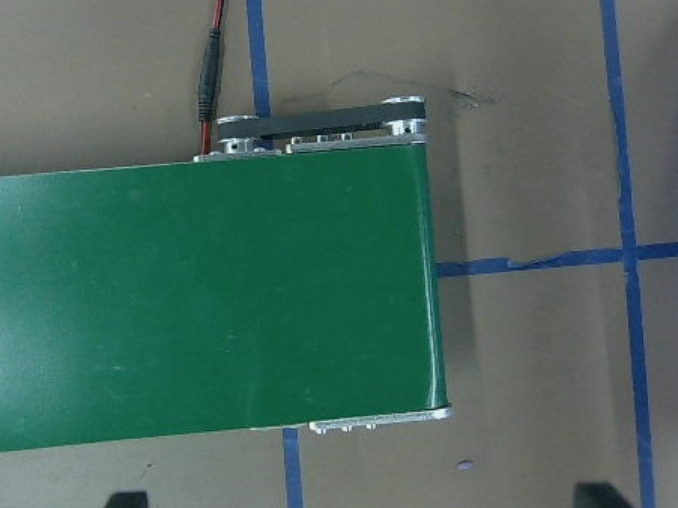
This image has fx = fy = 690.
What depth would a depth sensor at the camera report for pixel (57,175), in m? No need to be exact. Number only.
0.38
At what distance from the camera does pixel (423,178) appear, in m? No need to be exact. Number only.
0.40
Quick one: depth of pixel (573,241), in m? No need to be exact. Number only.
0.48
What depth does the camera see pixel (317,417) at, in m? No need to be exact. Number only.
0.39
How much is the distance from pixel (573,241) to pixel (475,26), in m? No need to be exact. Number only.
0.16
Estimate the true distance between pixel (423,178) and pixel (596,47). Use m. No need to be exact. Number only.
0.18
